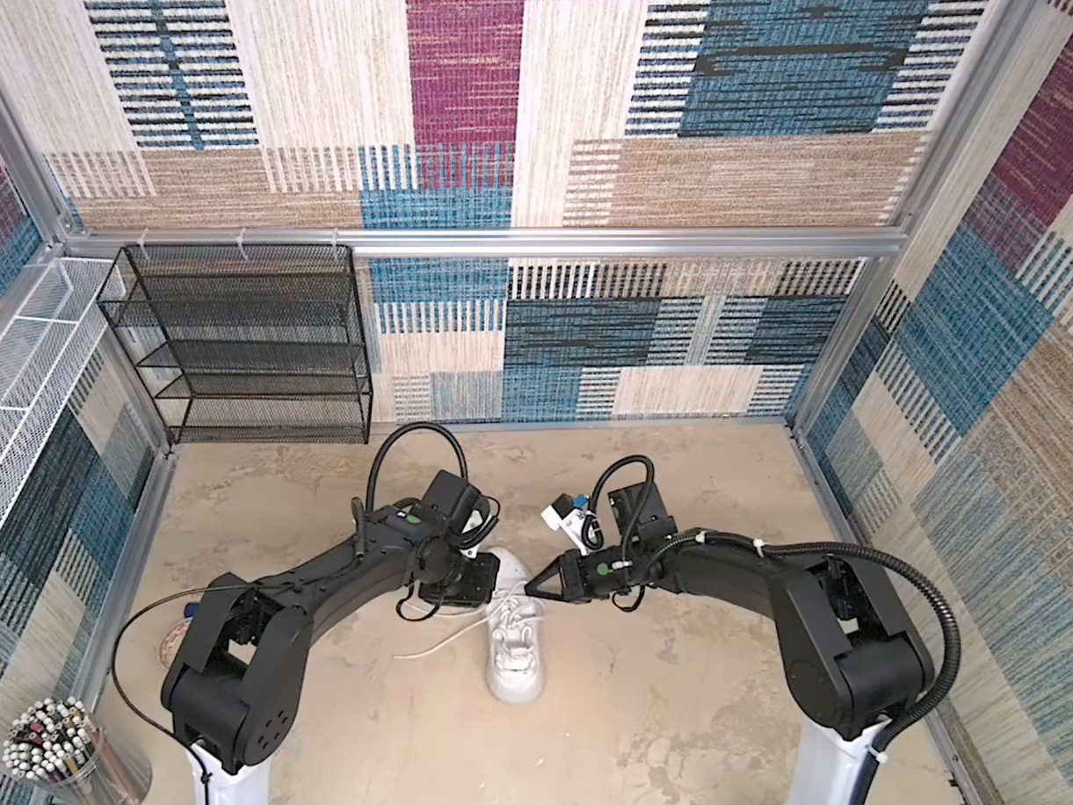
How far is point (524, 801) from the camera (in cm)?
82.8
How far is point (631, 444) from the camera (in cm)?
120.9
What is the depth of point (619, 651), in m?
0.949
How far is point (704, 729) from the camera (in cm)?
87.9
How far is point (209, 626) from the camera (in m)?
0.522
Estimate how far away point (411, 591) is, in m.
0.782
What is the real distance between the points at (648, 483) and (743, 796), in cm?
40.9
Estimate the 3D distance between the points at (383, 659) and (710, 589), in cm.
46.7
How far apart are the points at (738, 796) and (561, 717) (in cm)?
23.4
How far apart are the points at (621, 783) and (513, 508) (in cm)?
45.3
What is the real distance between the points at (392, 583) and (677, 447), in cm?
72.4
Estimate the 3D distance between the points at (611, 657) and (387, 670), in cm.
31.6
